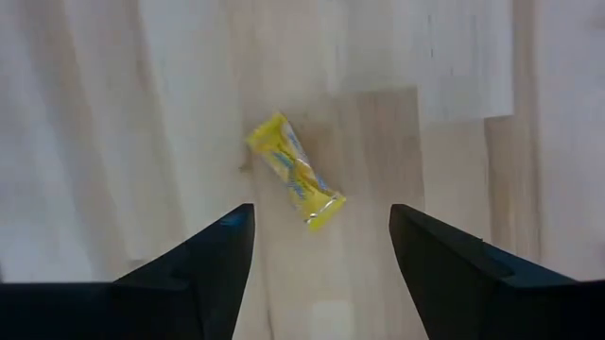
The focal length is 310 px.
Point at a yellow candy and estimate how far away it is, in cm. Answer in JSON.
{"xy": [295, 174], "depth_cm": 15.2}
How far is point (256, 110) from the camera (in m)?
0.159
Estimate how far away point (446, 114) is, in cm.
14.7
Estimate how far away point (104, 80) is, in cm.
16.7
